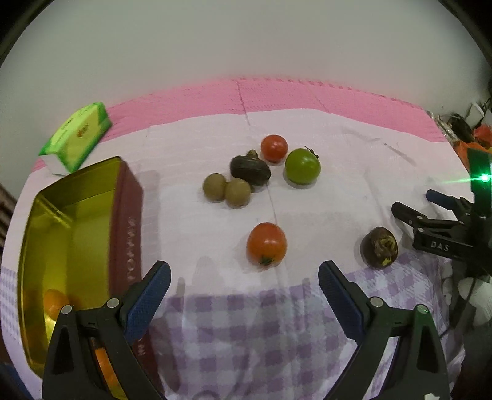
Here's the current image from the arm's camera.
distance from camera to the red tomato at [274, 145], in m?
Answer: About 0.20 meters
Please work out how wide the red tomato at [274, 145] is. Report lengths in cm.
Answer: About 3 centimeters
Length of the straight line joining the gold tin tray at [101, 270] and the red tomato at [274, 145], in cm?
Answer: About 23 centimeters
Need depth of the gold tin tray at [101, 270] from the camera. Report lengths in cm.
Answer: About 14 centimeters
